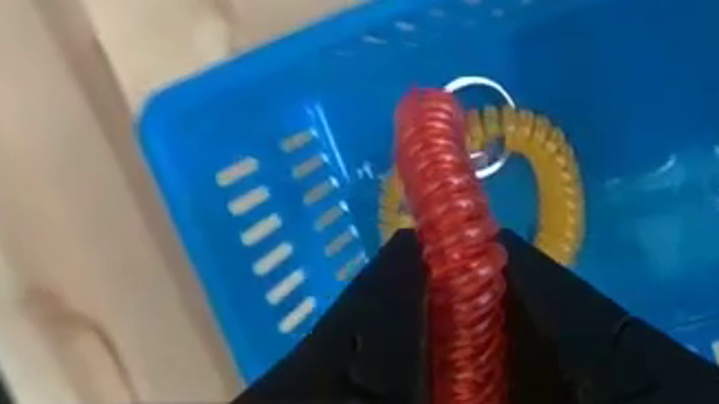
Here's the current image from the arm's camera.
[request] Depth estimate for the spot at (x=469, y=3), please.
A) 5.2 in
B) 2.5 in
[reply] A
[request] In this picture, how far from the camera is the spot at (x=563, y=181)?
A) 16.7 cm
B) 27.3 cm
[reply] A
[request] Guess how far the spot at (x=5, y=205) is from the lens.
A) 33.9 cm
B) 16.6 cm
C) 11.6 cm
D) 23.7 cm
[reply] D
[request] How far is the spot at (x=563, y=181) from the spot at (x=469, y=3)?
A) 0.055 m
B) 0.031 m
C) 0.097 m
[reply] A
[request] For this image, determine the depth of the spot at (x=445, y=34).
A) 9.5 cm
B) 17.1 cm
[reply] B
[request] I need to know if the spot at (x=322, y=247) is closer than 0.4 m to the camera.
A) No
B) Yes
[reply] B
